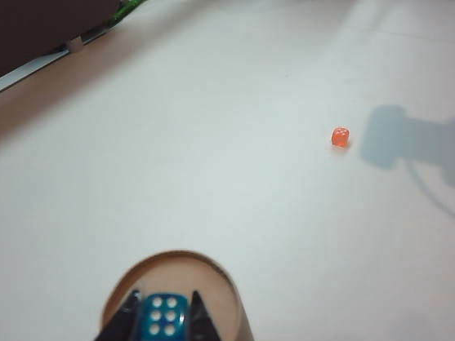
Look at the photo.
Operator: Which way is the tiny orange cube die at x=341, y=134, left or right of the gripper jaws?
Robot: Right
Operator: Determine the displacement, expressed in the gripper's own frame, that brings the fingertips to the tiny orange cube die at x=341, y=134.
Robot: Right 12.8 centimeters, then down 5.7 centimeters, then forward 22.4 centimeters
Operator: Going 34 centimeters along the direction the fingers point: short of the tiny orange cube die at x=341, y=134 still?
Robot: Nope
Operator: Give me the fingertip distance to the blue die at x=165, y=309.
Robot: 0.3 centimeters
